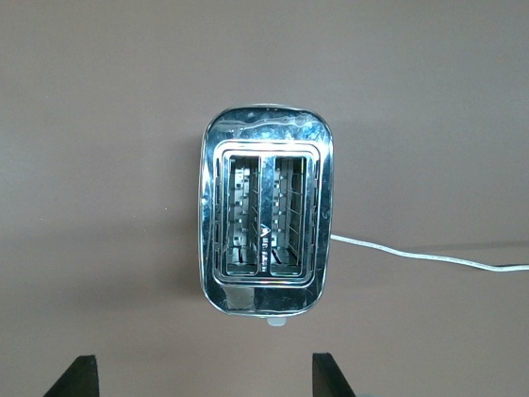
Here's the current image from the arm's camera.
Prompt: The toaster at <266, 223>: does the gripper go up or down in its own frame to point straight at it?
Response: Shift up.

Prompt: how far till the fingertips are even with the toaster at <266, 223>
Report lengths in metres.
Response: 0.264m from the fingertips.

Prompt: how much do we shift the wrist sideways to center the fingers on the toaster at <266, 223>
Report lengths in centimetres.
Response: It's 5.6cm to the right.

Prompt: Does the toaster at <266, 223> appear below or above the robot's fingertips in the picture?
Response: In the picture, the toaster at <266, 223> is above the robot's fingertips.

